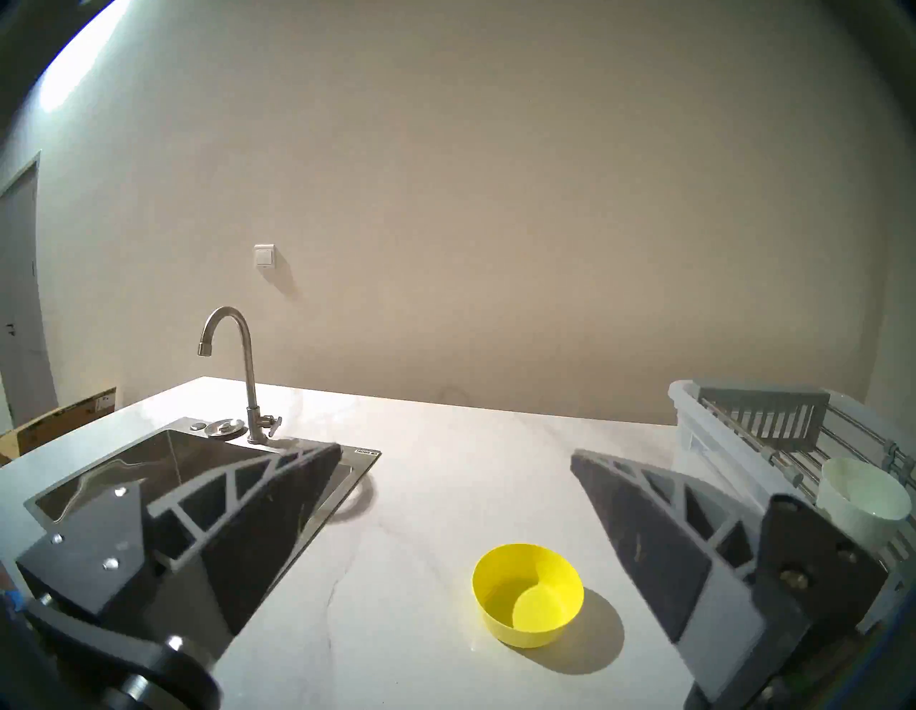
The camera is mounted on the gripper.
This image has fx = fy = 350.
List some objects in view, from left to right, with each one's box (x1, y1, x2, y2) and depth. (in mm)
1. stainless steel sink: [25, 418, 380, 559]; 633 mm
2. metal faucet: [198, 306, 282, 445]; 689 mm
3. white light switch: [254, 244, 276, 269]; 1162 mm
4. yellow bowl: [472, 544, 584, 648]; 378 mm

